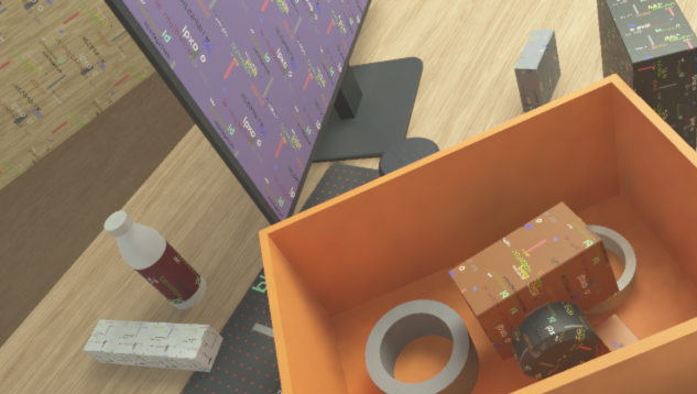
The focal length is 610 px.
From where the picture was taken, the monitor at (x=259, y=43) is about sixty-nine centimetres away.
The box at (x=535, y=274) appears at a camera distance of fifty-one centimetres.
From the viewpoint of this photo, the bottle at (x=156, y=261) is seventy-six centimetres away.
